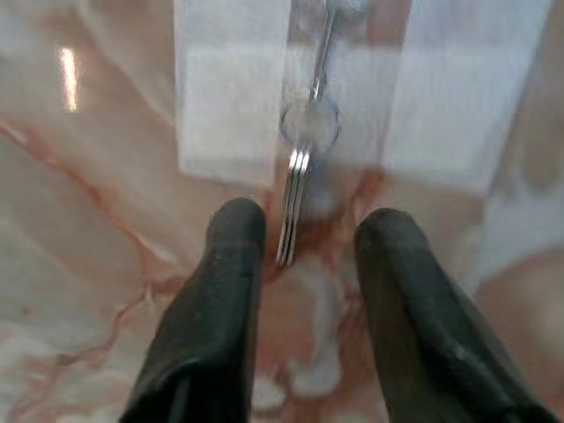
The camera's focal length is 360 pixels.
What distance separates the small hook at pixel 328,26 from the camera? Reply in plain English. Measured from the camera, the small hook at pixel 328,26 is 9.1cm away.
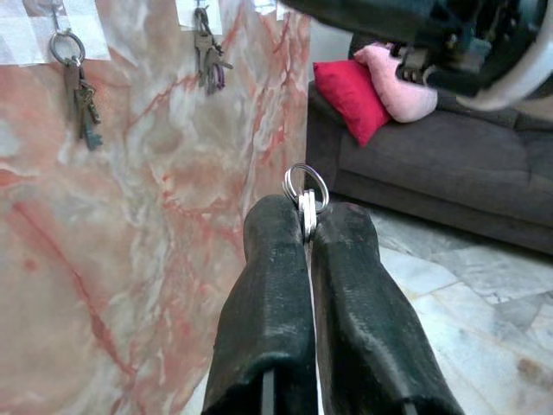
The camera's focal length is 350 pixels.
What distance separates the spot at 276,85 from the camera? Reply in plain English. Measured from the camera, the spot at 276,85 is 71.1cm away.
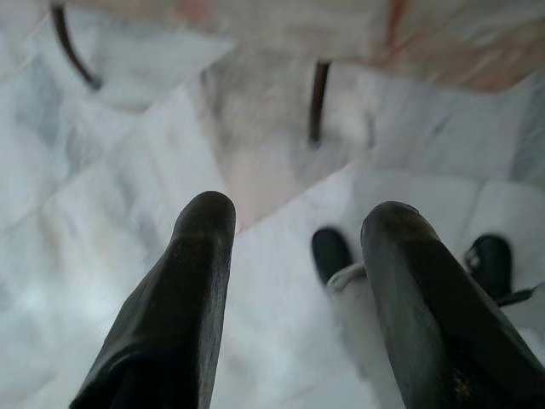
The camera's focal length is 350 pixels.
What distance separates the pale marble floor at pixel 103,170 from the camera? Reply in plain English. Measured from the camera, the pale marble floor at pixel 103,170 is 70.3cm away.
